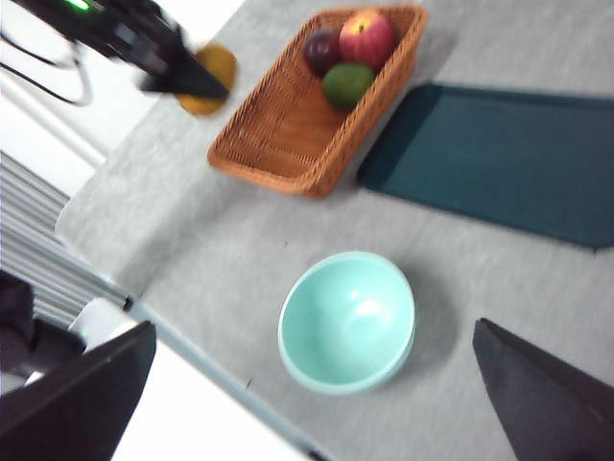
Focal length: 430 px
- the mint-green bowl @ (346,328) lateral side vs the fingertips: right
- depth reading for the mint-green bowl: 40.3 cm
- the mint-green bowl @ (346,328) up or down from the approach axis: down
